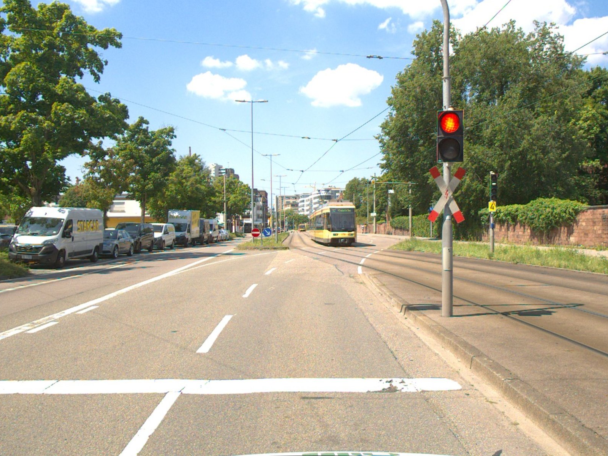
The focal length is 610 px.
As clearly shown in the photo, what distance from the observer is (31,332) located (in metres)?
8.95

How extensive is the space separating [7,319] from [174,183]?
49.3m

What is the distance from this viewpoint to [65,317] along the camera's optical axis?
10459 mm

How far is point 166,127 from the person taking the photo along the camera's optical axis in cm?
5197

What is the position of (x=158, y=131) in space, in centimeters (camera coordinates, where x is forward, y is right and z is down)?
(5160, -1214, -772)

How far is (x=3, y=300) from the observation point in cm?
1348

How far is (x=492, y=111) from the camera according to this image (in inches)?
1836

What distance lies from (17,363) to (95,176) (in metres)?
35.5

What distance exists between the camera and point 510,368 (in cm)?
593

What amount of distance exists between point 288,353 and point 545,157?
42.3 metres

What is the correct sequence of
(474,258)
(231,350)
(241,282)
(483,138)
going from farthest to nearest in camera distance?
(483,138) > (474,258) > (241,282) > (231,350)

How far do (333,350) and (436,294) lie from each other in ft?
18.0

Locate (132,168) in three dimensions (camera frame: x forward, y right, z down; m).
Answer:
(43.05, -11.99, -3.97)

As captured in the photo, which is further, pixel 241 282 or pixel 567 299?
pixel 241 282

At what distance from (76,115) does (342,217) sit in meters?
29.3

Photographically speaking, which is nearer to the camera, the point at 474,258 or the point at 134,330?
the point at 134,330

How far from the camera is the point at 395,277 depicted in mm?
16625

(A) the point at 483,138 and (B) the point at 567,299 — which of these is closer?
(B) the point at 567,299

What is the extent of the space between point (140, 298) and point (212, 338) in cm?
512

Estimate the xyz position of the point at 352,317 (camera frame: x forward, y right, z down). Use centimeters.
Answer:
(1024, 80, 142)

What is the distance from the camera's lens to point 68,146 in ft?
102

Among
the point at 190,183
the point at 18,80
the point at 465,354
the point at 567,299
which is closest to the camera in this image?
the point at 465,354

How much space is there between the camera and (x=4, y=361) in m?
7.07
